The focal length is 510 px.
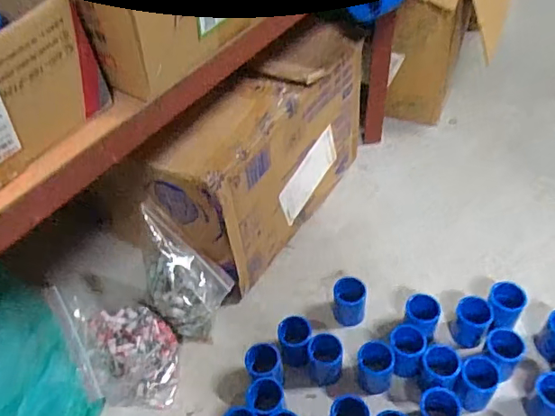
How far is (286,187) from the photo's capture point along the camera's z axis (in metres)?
0.647

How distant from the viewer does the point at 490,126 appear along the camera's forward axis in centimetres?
84.1

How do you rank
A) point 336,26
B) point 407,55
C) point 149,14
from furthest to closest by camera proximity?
point 407,55 > point 336,26 > point 149,14

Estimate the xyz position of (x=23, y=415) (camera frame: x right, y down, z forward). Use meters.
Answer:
(-0.264, 0.216, 0.535)

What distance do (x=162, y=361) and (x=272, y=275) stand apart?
18.2 centimetres

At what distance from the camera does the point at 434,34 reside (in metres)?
0.707

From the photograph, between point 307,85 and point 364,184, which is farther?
point 364,184

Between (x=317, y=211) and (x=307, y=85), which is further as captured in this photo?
(x=317, y=211)

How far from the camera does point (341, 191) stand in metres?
0.776

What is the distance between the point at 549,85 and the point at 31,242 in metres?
0.871

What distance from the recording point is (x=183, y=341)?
0.636m

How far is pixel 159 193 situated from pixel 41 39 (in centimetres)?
24.9

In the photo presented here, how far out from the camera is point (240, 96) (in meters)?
0.566

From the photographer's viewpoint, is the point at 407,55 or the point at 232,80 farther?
the point at 407,55

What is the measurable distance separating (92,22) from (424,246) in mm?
509

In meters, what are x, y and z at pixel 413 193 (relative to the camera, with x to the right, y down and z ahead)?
(0.204, -0.022, 0.774)

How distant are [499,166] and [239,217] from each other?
455mm

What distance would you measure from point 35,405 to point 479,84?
2.710ft

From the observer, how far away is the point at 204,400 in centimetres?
59.0

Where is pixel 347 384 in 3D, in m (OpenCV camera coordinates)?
(0.081, 0.204, 0.595)

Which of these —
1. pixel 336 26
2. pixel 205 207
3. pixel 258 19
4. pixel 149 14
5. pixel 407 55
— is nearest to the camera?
pixel 149 14

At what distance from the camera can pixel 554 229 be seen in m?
0.701

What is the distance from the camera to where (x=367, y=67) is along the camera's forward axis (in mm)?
718
